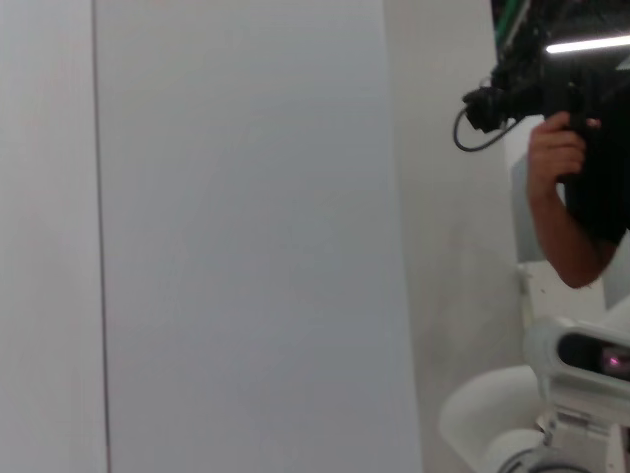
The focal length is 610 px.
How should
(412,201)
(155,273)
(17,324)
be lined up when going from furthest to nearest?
1. (412,201)
2. (155,273)
3. (17,324)

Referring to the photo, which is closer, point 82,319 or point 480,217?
point 82,319

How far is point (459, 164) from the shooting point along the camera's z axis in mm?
1300

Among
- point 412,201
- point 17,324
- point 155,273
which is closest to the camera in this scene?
point 17,324

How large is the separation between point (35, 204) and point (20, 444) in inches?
9.11

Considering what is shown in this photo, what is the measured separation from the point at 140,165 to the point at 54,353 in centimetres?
24.5

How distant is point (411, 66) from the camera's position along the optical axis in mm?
1309

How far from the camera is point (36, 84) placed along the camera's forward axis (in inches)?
24.92

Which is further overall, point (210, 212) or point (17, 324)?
point (210, 212)

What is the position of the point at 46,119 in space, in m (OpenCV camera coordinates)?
(-0.283, -0.124, 0.647)

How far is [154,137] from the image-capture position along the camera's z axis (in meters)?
0.75

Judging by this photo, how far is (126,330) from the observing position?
72.7 centimetres

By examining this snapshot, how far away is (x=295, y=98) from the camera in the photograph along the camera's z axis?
29.44 inches

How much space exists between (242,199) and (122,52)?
232 mm

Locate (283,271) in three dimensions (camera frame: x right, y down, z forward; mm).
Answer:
(-38, 42, 731)

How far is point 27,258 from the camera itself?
0.60 m

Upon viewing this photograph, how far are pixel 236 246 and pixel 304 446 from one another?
0.815 ft

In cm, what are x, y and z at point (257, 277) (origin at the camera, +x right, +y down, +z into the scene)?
(-6.9, 5.0, 73.2)

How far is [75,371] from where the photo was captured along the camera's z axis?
0.66 m

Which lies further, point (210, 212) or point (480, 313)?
point (480, 313)

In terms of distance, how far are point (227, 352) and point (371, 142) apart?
0.31 metres

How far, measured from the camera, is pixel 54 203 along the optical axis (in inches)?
25.58

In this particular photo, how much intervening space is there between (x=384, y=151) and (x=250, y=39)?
213 millimetres
